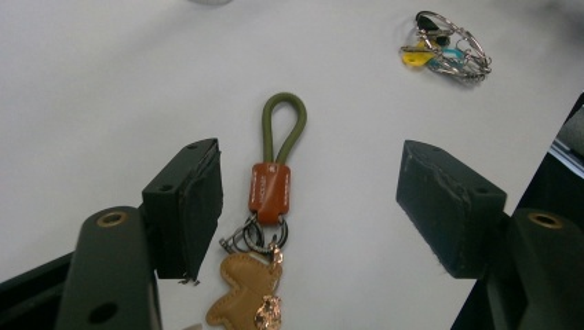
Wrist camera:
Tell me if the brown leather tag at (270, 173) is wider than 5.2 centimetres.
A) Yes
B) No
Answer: B
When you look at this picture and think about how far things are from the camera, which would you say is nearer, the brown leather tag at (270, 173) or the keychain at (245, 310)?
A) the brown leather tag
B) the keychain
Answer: B
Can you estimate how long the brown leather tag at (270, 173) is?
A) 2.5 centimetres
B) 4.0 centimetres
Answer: B
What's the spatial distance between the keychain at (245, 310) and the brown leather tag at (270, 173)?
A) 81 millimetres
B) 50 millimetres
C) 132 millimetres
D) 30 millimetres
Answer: A
